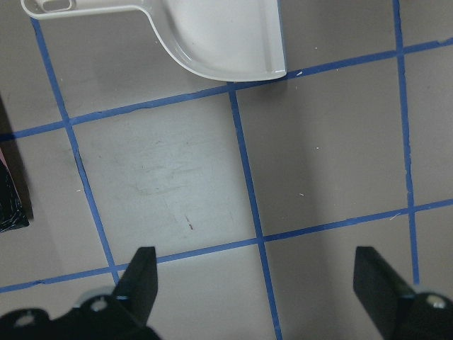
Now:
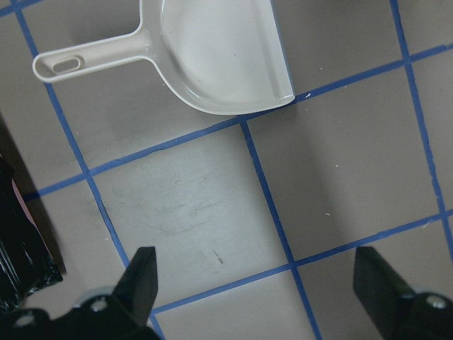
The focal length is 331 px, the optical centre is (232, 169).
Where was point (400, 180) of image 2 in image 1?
[375, 170]
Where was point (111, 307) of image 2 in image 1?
on the gripper
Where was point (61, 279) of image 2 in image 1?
[27, 224]
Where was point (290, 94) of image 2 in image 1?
[282, 69]
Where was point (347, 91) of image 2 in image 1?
[337, 75]
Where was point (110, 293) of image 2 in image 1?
on the gripper
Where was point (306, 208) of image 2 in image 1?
[281, 186]
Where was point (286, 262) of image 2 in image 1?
[254, 236]
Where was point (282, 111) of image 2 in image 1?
[272, 86]
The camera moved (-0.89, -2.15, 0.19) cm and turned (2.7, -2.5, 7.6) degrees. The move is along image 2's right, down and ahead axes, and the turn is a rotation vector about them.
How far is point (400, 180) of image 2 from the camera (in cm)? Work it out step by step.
Same point in image 1: (375, 170)
Lens distortion: small
With the camera's turn undone = (375, 170) rotated by (-2.7, 2.5, -7.6) degrees = (392, 165)
Disparity in y = 165 - 180 = -15 px
Pixels from centre = 165 - 169 = -4 px
Depth = (focal length · move down - pixels from centre · move ahead) / disparity = (331 · (-2.15) - (-4) · 0.19) / (-15) = (-711.65 - (-0.76)) / (-15) = -710.89 / (-15) = 47.4 cm
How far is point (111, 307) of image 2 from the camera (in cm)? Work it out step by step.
Same point in image 1: it moves with the camera, so can't triangulate
Depth ≈ 9.5 cm
